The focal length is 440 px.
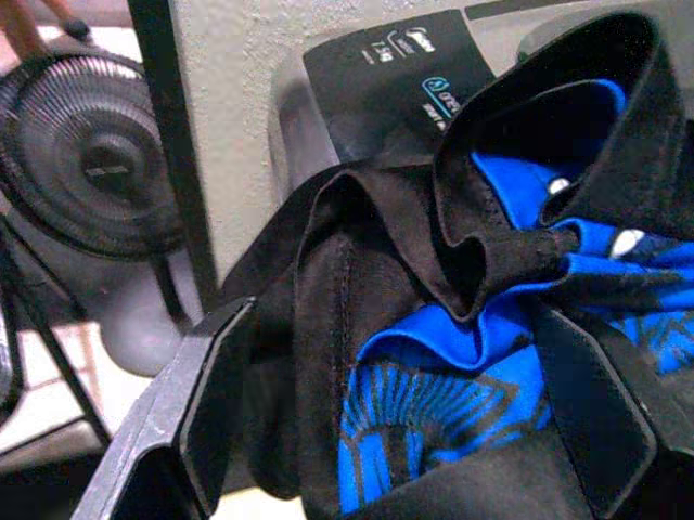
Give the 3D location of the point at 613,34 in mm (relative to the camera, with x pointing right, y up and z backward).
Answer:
(56, 46, -92)

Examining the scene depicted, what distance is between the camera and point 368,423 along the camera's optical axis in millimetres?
112

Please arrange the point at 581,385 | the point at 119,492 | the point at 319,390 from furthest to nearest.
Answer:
the point at 319,390
the point at 581,385
the point at 119,492

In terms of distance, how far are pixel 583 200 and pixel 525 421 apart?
0.171ft

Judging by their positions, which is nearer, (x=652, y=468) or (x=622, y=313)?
(x=652, y=468)

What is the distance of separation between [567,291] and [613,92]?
44 millimetres

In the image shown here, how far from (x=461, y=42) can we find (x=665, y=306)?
216 millimetres

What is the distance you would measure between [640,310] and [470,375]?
0.043 m

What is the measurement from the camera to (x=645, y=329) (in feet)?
0.344

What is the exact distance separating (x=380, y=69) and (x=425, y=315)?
0.189m

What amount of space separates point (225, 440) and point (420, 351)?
0.163ft

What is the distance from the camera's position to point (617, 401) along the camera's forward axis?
0.076m

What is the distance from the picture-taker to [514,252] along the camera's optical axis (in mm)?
97

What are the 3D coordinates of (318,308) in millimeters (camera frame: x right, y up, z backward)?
(-8, -16, -129)

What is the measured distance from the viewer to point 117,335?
878 mm

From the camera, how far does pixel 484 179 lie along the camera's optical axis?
0.419 feet

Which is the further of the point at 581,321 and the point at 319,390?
the point at 319,390

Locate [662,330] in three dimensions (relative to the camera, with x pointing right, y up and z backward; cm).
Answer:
(7.6, -1.9, -10.6)

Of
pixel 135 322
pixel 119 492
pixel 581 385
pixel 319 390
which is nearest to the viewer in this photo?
pixel 119 492

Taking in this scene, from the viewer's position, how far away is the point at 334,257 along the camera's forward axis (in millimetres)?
133

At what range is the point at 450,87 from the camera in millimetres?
236

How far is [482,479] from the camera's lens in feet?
0.314

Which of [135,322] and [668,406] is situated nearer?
[668,406]
